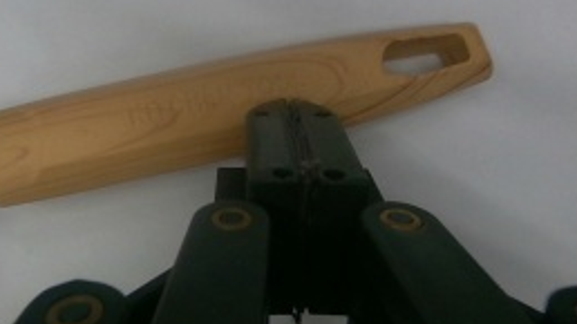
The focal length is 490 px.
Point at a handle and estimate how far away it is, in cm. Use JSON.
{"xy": [150, 126], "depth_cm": 14.4}
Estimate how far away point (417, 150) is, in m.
0.174
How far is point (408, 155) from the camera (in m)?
0.173
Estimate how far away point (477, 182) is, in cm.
17.3
